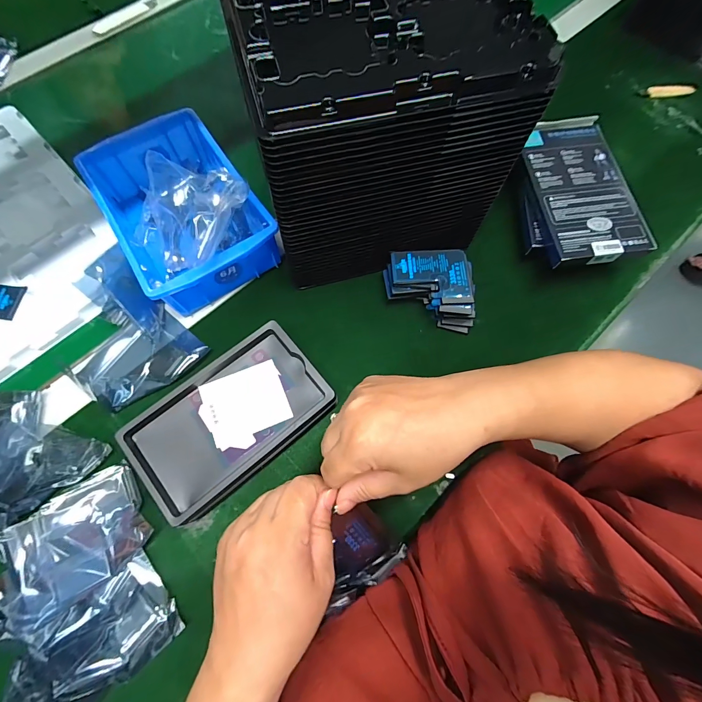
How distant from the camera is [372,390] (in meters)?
0.226

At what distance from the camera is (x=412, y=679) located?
0.196m

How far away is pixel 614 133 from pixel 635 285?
0.233 m

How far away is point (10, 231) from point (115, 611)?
0.414 metres

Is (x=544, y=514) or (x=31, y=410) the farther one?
(x=31, y=410)

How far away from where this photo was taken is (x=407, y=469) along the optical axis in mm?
204

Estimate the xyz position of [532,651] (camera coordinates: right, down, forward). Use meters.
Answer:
(0.092, 0.152, 0.175)

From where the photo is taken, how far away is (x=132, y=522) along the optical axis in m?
0.297

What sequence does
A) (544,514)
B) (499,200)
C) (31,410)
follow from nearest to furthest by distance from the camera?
(544,514), (31,410), (499,200)

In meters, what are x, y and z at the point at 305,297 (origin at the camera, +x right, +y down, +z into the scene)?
(-0.049, -0.058, 0.372)

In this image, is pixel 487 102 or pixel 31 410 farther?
pixel 31 410

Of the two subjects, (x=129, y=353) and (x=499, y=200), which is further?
(x=499, y=200)

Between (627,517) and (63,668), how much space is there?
1.361 ft

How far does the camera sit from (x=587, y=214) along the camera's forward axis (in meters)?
0.346

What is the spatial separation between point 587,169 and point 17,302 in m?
0.608

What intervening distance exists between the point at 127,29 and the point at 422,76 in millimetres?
557

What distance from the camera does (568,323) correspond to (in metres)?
0.361

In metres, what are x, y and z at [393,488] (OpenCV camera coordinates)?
(0.027, 0.086, 0.217)

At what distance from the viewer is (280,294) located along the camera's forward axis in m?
0.373

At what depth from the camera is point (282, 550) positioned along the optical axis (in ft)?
0.639

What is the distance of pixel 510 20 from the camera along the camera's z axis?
25.5 centimetres

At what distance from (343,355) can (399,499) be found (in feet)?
0.477

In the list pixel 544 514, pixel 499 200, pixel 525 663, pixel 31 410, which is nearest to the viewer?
pixel 525 663
